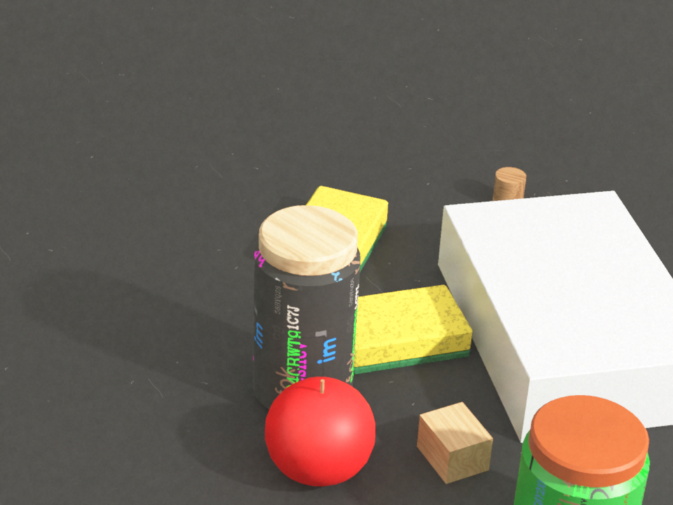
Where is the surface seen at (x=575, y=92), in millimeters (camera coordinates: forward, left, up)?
(1557, -237, 158)

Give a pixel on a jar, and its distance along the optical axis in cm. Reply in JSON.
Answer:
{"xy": [304, 299], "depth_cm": 107.0}

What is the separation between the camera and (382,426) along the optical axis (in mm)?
1136

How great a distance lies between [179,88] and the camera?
5.024ft

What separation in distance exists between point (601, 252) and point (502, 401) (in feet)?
0.497

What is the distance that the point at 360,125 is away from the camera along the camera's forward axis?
1.487m

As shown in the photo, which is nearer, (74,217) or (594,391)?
(594,391)

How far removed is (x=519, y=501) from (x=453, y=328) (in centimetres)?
21.0

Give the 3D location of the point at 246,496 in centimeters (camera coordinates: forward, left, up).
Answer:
(107.1, 6.1, -16.7)

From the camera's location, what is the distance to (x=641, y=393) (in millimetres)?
1125

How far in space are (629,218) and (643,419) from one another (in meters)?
0.195

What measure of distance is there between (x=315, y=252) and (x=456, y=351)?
188mm

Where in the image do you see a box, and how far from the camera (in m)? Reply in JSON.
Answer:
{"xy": [563, 302], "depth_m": 1.169}

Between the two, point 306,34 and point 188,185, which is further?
point 306,34

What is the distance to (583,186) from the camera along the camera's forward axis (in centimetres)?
141.4

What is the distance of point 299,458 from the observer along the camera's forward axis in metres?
1.044

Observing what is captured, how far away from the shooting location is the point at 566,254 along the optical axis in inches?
48.05

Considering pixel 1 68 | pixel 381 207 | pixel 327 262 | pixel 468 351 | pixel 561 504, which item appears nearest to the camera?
pixel 561 504

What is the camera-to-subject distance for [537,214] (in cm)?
126.4
